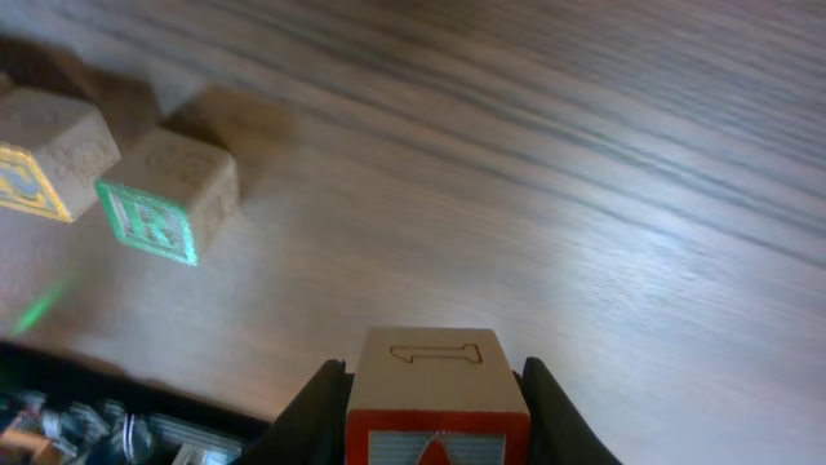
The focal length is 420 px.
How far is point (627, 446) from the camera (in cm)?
25.3
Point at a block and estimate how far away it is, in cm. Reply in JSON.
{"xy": [168, 191], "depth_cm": 13.2}
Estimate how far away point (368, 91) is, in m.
0.12
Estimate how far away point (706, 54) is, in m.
0.10
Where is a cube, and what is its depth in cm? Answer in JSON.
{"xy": [436, 407], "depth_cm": 6.8}
